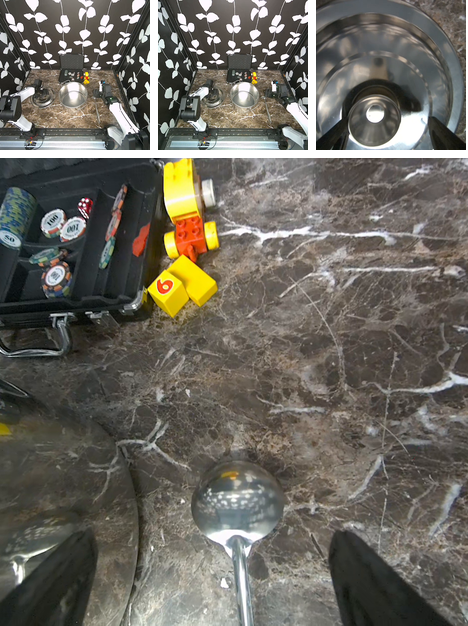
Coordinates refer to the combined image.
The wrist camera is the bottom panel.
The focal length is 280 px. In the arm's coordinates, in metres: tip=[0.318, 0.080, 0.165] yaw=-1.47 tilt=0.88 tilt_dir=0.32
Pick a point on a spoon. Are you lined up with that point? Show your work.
Spoon: at (239, 501)
Going straight down, the gripper lands at: (251, 522)
Gap right in the image ≈ -0.009 m
Gap up in the image ≈ 0.013 m
Image right, in the arm's axes = (cos(yaw), sin(yaw)) = (cos(-1.47), sin(-1.47)) = (0.101, -0.995)
Image up, in the arm's axes = (-sin(yaw), cos(yaw)) = (0.995, 0.101)
Move = gap right · image right + gap up · image up = -0.009 · (0.101, -0.995) + 0.013 · (0.995, 0.101) = (0.012, 0.010) m
Goal = tip + move = (0.318, 0.080) + (0.012, 0.010) = (0.330, 0.090) m
Distance to move = √(0.012² + 0.010²) = 0.016 m
Lined up (within 0.02 m)? 0.016 < 0.02, so yes
